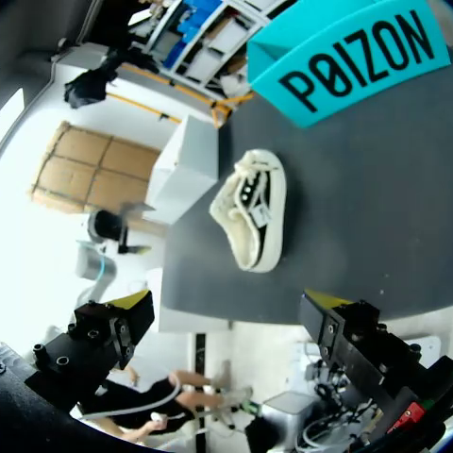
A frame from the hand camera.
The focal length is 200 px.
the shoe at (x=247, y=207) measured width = 137 mm
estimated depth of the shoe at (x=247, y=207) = 332 mm
